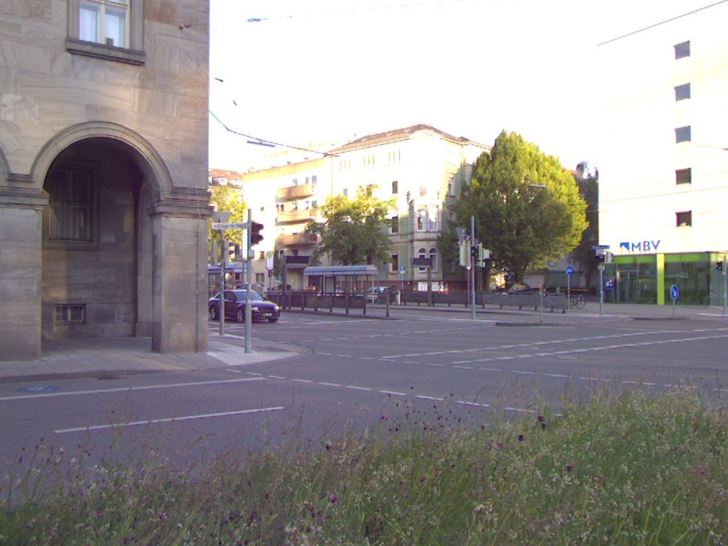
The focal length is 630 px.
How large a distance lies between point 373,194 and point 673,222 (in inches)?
1014

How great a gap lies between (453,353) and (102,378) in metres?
8.20

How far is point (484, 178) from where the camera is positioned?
59.0 meters

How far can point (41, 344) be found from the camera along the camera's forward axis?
1396 cm

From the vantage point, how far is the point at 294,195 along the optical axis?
247 ft

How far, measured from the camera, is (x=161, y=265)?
14.2 metres

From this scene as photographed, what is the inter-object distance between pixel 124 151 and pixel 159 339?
4.41 m

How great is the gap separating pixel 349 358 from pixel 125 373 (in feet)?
16.3

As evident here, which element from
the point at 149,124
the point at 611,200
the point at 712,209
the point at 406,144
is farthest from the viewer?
the point at 406,144

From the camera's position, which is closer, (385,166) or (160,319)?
(160,319)

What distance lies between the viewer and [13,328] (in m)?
12.2

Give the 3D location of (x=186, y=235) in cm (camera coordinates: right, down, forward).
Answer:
(-427, -86, 1461)

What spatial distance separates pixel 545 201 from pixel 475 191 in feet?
21.3

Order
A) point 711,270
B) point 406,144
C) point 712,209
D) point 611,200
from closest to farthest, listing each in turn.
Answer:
1. point 711,270
2. point 712,209
3. point 611,200
4. point 406,144

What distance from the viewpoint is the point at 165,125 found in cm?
1432

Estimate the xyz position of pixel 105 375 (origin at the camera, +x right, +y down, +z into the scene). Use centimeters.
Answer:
(-473, 182, 1097)

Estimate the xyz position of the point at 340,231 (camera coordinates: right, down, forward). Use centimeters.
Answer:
(-251, -401, 6389)

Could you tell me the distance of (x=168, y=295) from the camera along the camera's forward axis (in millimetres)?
14306

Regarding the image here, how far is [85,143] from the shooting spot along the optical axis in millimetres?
16320

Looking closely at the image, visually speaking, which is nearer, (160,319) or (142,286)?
(160,319)

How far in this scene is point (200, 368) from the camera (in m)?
12.2

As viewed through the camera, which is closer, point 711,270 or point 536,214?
point 711,270

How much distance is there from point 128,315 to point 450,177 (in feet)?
179
